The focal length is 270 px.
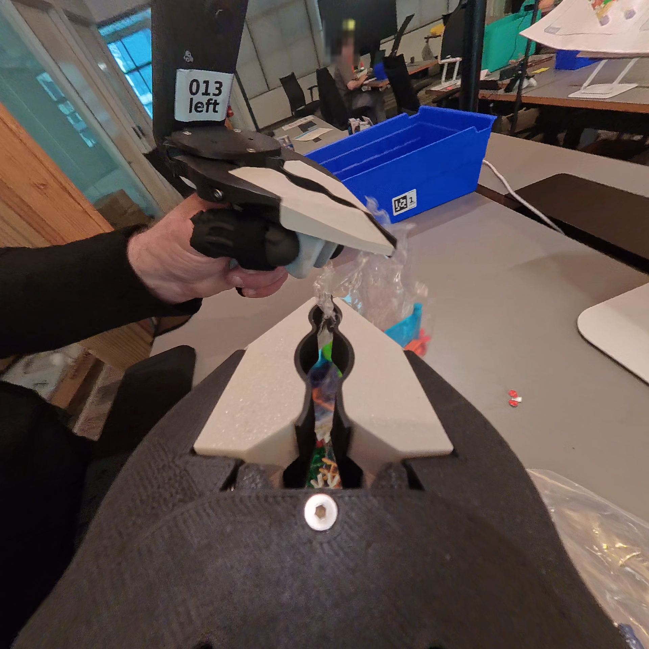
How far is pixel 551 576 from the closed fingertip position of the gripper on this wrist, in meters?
0.127

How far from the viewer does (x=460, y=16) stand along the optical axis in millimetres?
2150

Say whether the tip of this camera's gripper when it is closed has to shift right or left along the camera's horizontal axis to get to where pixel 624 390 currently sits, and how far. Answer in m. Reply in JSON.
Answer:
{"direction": "right", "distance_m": 0.229}

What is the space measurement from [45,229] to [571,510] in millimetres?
767

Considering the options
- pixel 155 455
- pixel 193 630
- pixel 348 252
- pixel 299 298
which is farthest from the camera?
pixel 348 252

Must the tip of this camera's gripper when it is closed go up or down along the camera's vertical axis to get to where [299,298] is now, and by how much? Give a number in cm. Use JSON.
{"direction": "up", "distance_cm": 2.3}

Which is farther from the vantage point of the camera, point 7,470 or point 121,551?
point 7,470

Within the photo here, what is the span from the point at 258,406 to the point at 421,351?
0.207 m

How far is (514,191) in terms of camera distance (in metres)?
0.430

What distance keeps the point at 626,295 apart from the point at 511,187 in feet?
0.881

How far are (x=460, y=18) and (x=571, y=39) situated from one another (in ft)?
9.970

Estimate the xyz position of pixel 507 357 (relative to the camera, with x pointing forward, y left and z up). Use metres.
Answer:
(0.253, -0.170, -0.031)

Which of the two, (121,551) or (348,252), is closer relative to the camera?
(121,551)

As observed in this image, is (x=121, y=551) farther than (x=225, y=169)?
No

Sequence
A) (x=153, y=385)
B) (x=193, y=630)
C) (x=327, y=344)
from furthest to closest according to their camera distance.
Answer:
(x=153, y=385) → (x=327, y=344) → (x=193, y=630)

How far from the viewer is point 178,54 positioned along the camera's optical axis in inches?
5.81

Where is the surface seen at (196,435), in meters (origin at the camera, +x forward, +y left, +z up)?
(0.067, 0.031, -0.027)

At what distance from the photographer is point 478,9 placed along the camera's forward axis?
663 mm

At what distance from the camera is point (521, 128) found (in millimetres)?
2520

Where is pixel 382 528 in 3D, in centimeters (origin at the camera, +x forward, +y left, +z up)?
(4.7, -1.0, -3.6)

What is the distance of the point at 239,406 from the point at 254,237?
12.1 cm

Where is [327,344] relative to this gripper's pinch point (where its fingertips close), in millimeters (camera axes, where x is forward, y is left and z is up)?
(-1, -1, -26)

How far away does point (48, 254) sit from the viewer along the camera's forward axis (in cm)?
24.3

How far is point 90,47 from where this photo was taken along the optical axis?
3.790 m

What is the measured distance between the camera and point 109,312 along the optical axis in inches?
10.16

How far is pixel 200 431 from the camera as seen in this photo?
67 mm

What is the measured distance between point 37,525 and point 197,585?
302mm
